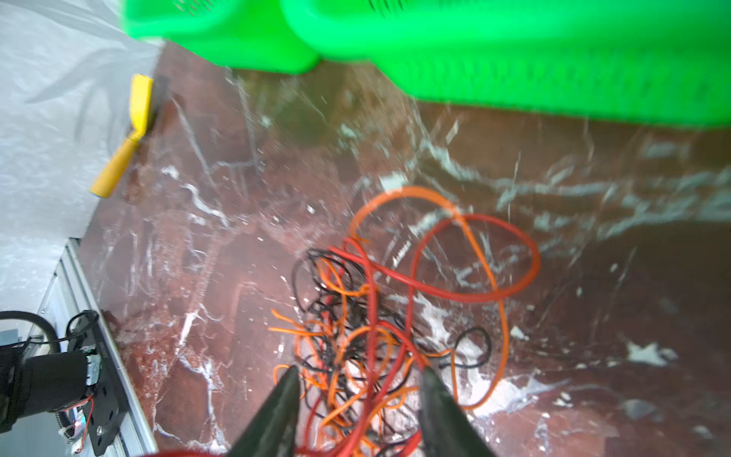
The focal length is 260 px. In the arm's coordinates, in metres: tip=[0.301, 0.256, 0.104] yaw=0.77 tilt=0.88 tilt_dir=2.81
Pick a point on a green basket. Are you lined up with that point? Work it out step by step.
Green basket: pixel (602, 59)
Going straight down, the gripper lands at: (413, 349)
Gap right in the picture ≈ 0.095 m
Gap up in the picture ≈ 0.103 m
Picture right, in the arm's axes = (cos(yaw), sin(yaw)) = (cos(0.77), sin(0.77)) = (0.718, 0.696)
Picture up, in the arm's axes = (-sin(yaw), cos(yaw)) = (-0.696, 0.718)
Move = gap right × picture right + gap up × picture up = 0.095 × (0.718, 0.696) + 0.103 × (-0.696, 0.718) = (-0.003, 0.140) m
New position = tip + move = (0.301, 0.256) + (-0.003, 0.140) = (0.298, 0.396) m
Distance to move = √((-0.003)² + 0.140²) = 0.140 m
Lined up (within 0.02 m)? 0.140 ≥ 0.02, so no
